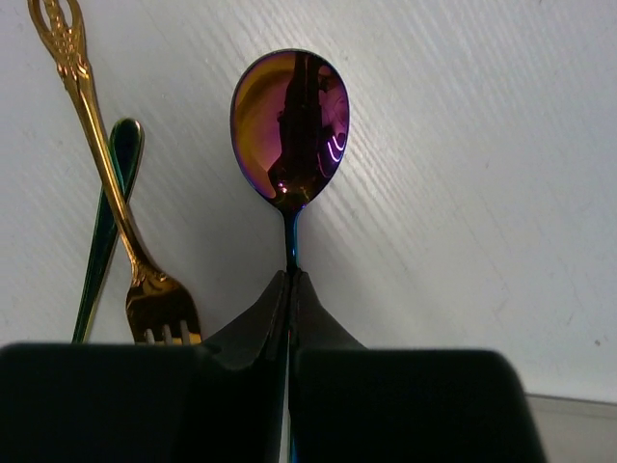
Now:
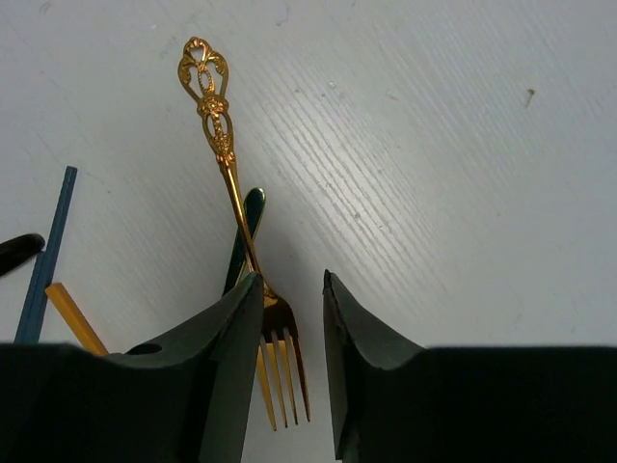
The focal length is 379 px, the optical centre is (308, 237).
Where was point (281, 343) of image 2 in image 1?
[177, 342]
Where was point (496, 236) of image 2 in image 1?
[480, 196]
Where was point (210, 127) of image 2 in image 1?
[44, 15]
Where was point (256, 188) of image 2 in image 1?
[128, 120]
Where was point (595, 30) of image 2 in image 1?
out of view
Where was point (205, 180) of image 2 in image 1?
[46, 105]
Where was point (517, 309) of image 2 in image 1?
[501, 293]
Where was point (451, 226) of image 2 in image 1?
[419, 180]
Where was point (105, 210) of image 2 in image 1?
out of view
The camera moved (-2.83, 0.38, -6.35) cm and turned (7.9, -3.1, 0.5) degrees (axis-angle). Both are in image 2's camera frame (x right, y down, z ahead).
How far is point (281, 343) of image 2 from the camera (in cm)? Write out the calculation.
In image 1: (177, 342)
Lens distortion: small
With the camera's turn undone = (177, 342) rotated by (-7.9, 3.1, -0.5) degrees = (195, 400)
Disparity in x = 195 - 281 = -86 px
Pixels from centre = 195 - 308 = -113 px
Depth = (focal length * move right - pixels from centre * move ahead) / disparity = (379 * (-2.83) - (-113) * (-6.35)) / (-86) = (-1072.57 - 717.55) / (-86) = -1790.12 / (-86) = 20.8 cm
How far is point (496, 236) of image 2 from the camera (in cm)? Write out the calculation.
In image 1: (480, 196)
Lens distortion: small
With the camera's turn undone = (480, 196) rotated by (-7.9, 3.1, -0.5) degrees = (504, 246)
Disparity in y = 246 - 236 = 10 px
Pixels from centre = 246 - 237 = 9 px
Depth = (focal length * move down - pixels from centre * move ahead) / disparity = (379 * 0.38 - 9 * (-6.35)) / 10 = (144.02 - (-57.15)) / 10 = 201.17 / 10 = 20.1 cm
